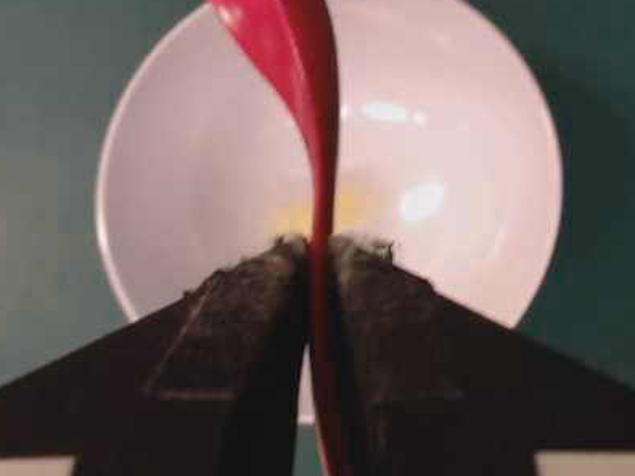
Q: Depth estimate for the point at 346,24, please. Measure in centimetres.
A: Approx. 38.1 centimetres.
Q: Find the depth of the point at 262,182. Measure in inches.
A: Approx. 15.8 inches.
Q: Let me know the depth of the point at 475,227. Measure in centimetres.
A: Approx. 37.9 centimetres.
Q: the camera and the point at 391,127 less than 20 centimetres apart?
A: No.
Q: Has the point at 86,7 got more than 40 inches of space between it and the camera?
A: No.
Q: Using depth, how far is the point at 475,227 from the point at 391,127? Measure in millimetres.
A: Approx. 52 millimetres.
